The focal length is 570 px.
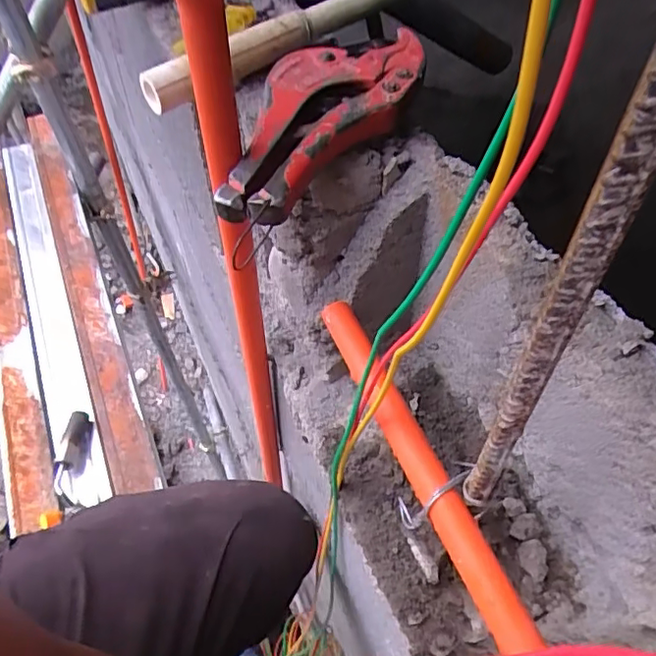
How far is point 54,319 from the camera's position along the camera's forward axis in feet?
4.163

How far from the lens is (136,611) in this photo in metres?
0.460

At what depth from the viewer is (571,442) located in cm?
29.8

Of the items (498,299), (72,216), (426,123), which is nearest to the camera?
(498,299)

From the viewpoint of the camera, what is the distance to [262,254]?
1.599 feet

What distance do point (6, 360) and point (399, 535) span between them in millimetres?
988

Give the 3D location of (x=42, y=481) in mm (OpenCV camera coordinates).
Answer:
(-476, 256, 946)

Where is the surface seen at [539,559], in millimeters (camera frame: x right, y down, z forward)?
(124, 136, 333)

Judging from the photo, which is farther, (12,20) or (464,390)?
(12,20)

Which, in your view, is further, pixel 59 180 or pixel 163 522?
pixel 59 180

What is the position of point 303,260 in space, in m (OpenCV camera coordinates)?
(-0.016, -0.045, 0.382)

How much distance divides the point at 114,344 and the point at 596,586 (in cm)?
98.2

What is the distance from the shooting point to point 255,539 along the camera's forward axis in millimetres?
517

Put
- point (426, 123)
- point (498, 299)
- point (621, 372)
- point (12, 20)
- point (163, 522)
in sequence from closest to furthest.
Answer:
point (621, 372) → point (498, 299) → point (426, 123) → point (163, 522) → point (12, 20)

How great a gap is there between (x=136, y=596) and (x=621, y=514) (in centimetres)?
37.5

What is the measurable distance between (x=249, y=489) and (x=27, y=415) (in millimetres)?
650

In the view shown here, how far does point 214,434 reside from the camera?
263.0cm

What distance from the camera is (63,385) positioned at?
1216 millimetres

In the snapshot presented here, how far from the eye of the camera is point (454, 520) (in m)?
0.299

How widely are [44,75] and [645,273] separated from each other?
1.242 m

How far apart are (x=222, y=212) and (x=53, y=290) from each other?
3.766 feet

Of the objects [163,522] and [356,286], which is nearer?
[356,286]

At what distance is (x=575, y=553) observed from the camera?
33.4 cm
